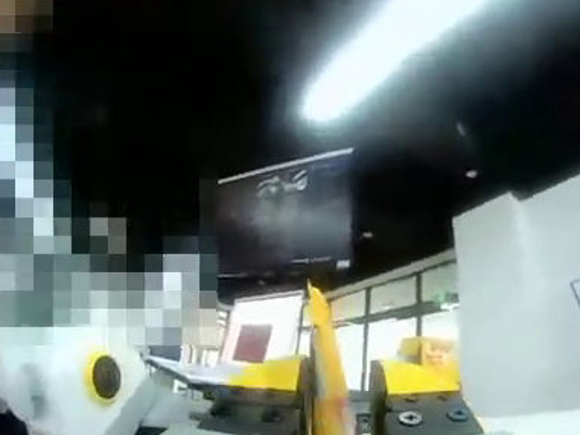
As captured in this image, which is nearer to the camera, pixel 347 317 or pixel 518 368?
pixel 518 368

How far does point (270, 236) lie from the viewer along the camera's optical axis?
89.5 cm

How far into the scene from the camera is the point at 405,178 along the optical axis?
2790 millimetres

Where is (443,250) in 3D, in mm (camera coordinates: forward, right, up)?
(3514, 1825, -410)

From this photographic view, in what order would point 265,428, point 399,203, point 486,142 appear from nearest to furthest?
1. point 265,428
2. point 486,142
3. point 399,203

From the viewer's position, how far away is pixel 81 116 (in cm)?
235.1

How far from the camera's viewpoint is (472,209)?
2.735 m

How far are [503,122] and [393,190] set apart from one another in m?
1.224

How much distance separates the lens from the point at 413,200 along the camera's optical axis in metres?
3.003

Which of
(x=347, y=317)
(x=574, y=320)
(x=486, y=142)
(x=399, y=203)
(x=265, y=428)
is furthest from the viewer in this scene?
(x=347, y=317)

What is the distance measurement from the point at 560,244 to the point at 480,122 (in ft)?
4.033

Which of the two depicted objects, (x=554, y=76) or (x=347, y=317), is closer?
(x=554, y=76)

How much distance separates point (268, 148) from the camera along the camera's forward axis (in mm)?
2607

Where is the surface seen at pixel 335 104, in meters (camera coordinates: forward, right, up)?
(2.008, 0.287, 0.749)

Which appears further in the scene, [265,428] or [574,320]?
[574,320]

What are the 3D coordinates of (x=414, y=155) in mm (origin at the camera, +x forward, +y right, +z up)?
(2557, 1058, 529)

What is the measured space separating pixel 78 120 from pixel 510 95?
3.681 m

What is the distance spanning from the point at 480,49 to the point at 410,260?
9.149ft

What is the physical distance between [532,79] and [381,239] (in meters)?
2.383

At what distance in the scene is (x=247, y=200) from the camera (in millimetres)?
1002

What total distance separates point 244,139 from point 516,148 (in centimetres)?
237.2

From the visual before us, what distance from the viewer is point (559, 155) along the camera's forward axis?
2156 mm

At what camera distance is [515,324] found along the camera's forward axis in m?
1.992
